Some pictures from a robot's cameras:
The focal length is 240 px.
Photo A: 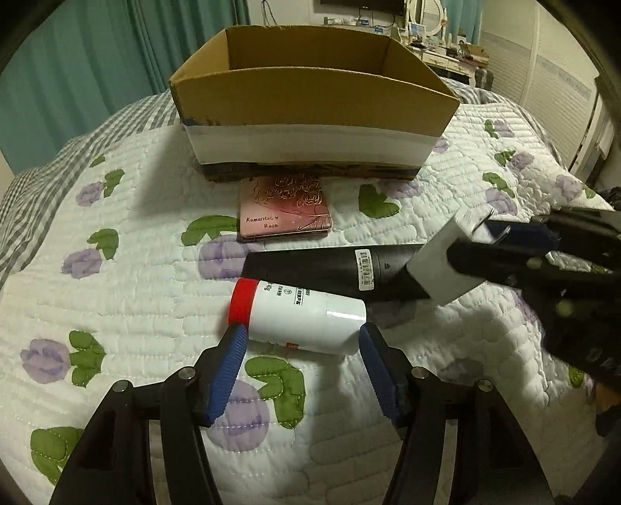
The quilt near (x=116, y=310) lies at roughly 129 millimetres from the camera.
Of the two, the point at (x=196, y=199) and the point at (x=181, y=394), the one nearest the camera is the point at (x=181, y=394).
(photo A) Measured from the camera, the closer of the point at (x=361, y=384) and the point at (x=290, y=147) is the point at (x=361, y=384).
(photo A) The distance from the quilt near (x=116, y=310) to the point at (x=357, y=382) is 165 millimetres.
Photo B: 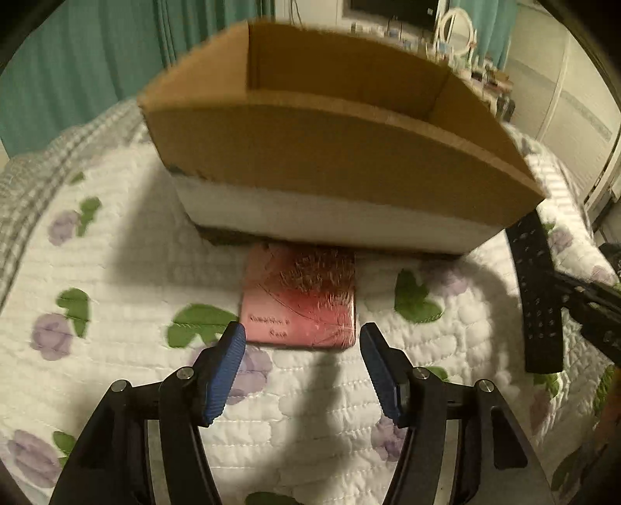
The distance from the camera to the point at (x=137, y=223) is 151 millimetres.
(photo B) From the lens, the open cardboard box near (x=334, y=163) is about 85 millimetres away.
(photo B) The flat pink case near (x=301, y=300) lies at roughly 139 millimetres from the camera.
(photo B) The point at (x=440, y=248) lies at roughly 146 millimetres from the camera.
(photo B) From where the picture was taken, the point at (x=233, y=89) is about 151 millimetres away.
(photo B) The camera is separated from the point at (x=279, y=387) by 120 millimetres.
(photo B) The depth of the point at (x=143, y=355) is 111 millimetres.
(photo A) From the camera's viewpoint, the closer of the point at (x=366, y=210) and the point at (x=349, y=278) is the point at (x=349, y=278).
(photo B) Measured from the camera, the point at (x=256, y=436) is 103 millimetres away.
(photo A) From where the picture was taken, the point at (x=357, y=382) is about 122 millimetres away.
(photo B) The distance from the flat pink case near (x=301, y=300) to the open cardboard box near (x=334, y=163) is 81 millimetres.
